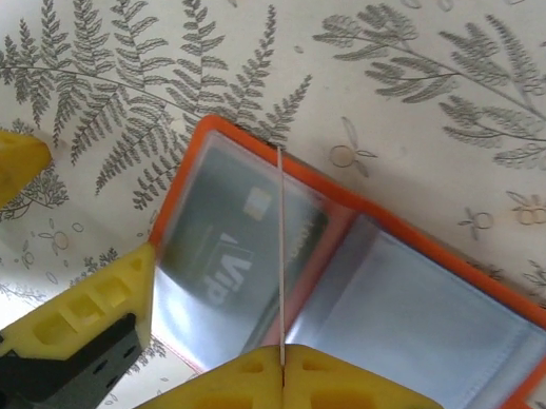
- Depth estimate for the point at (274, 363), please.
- Around 3.1 inches.
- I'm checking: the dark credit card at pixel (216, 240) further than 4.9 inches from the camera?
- Yep.
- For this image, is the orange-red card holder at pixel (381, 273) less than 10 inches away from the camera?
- Yep.
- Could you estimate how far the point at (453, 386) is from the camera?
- Around 5.4 inches.
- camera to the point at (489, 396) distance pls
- Around 5.2 inches.
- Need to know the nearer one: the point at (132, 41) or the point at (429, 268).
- The point at (429, 268).
